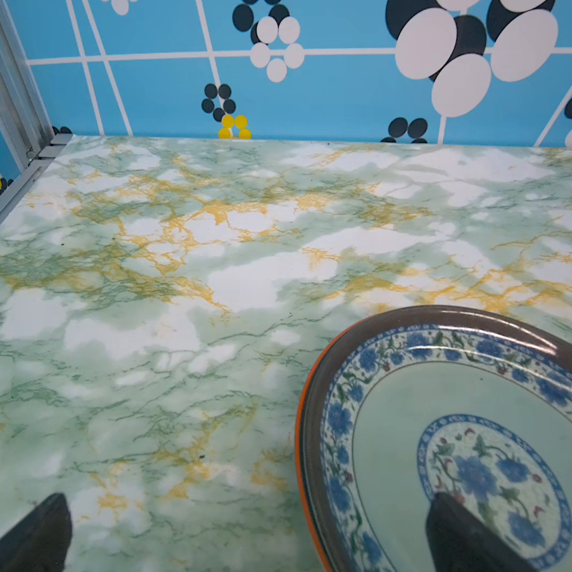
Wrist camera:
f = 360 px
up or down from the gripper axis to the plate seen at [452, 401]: down
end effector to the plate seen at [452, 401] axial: 66 millimetres
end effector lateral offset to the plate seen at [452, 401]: right 95 millimetres
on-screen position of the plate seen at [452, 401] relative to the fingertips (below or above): above
